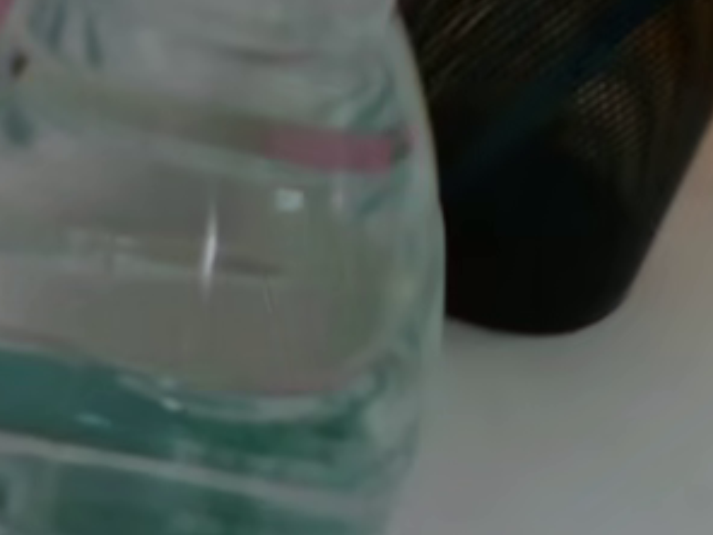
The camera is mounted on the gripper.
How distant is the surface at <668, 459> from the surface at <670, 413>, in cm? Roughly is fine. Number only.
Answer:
2
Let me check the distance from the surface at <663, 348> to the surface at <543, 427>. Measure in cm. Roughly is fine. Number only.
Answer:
7
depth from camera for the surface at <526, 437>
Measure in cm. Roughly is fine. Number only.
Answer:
37
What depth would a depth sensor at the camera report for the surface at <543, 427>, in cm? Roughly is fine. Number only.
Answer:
38
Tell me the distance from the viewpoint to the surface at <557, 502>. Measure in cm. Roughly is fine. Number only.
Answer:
35
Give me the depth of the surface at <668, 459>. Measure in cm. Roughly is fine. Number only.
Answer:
38
